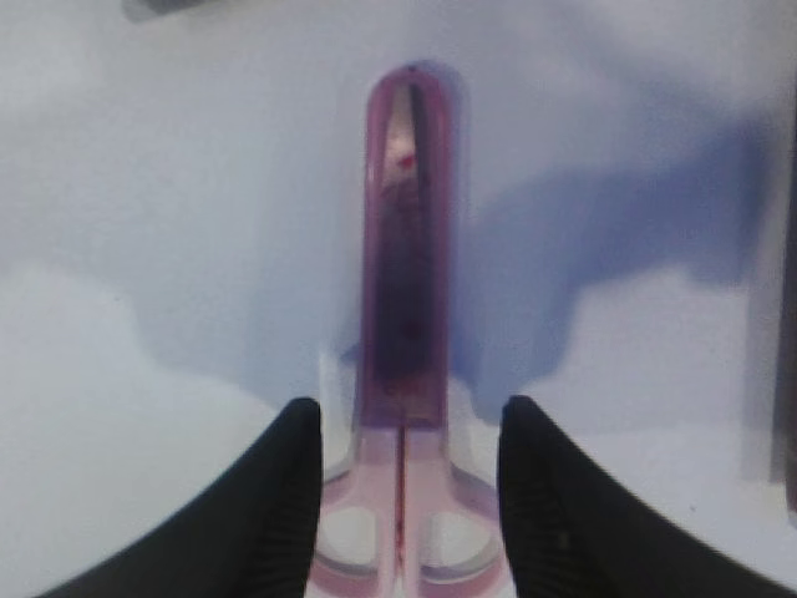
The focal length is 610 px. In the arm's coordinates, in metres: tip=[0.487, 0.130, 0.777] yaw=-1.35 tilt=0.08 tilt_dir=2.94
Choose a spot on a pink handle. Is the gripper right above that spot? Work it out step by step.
Pink handle: pixel (366, 486)
Spot straight below the gripper: (411, 416)
Offset right in the picture ≈ -0.010 m
Offset up in the picture ≈ -0.022 m
Picture right, in the arm's axes = (cos(yaw), sin(yaw)) = (cos(-1.35), sin(-1.35)) = (0.219, -0.976)
Picture up, in the arm's axes = (-sin(yaw), cos(yaw)) = (0.976, 0.219)
Move = offset right · picture right + offset up · picture up = -0.010 · (0.219, -0.976) + (-0.022) · (0.976, 0.219) = (-0.024, 0.005) m
Target = tip + move = (0.487, 0.130) + (-0.024, 0.005) = (0.463, 0.135) m
Length of the move = √((-0.024)² + 0.005²) = 0.025 m
Lined up (within 0.02 m)? 0.025 ≥ 0.02, so no
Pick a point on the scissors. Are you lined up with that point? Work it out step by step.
Scissors: pixel (402, 479)
Spot straight below the gripper: (411, 416)
Offset right in the picture ≈ -0.001 m
Offset up in the picture ≈ -0.019 m
Picture right, in the arm's axes = (cos(yaw), sin(yaw)) = (cos(-1.35), sin(-1.35)) = (0.219, -0.976)
Picture up, in the arm's axes = (-sin(yaw), cos(yaw)) = (0.976, 0.219)
Move = offset right · picture right + offset up · picture up = -0.001 · (0.219, -0.976) + (-0.019) · (0.976, 0.219) = (-0.019, -0.003) m
Target = tip + move = (0.487, 0.130) + (-0.019, -0.003) = (0.468, 0.127) m
Length of the move = √((-0.019)² + (-0.003)²) = 0.019 m
Lined up (within 0.02 m)? 0.019 < 0.02, so yes
